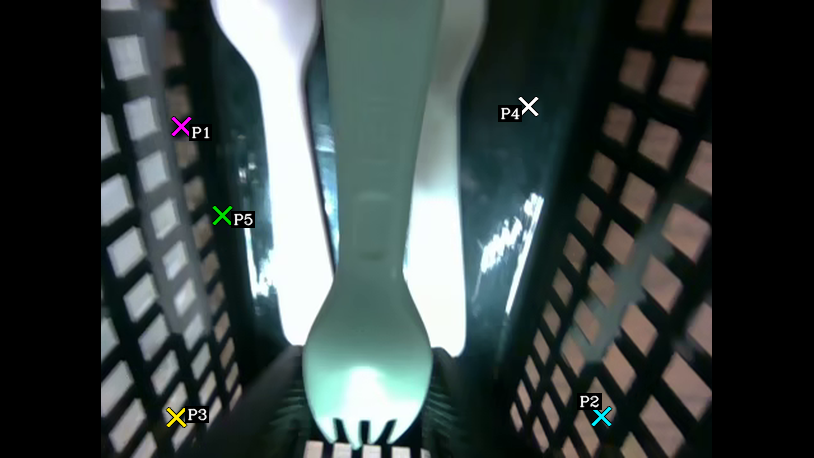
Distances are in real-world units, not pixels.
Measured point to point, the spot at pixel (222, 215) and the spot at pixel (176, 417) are 5.9 cm apart.
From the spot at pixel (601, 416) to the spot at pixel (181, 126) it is 12.7 cm.
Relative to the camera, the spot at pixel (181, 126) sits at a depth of 9.7 cm.
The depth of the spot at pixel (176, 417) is 10.6 cm.
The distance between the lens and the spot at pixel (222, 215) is 12.4 cm.
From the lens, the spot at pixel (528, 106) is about 11.9 cm away.
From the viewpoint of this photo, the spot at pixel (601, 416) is 10.7 cm away.
